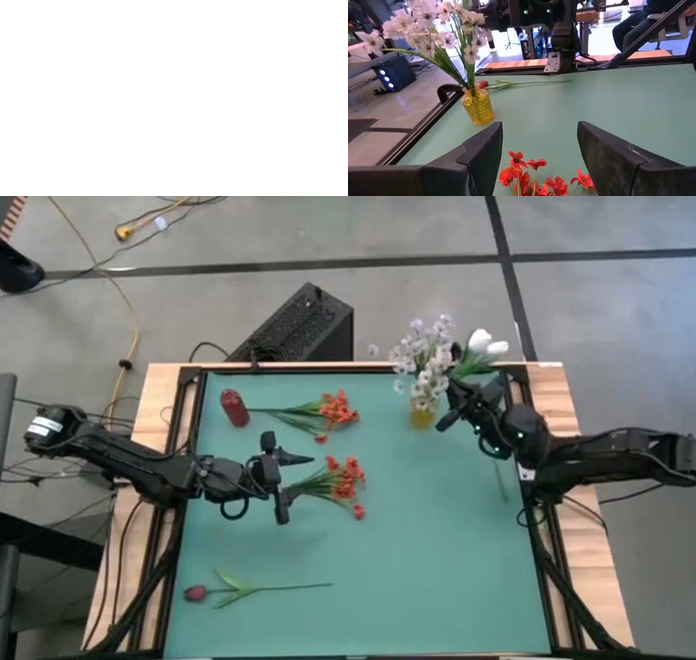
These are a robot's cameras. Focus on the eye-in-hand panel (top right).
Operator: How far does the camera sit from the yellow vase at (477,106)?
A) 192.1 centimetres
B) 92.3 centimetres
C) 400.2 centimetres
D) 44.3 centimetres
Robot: D
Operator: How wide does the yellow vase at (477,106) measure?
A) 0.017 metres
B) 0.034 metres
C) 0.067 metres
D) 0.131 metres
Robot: C
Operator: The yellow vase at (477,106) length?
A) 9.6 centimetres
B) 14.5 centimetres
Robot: A
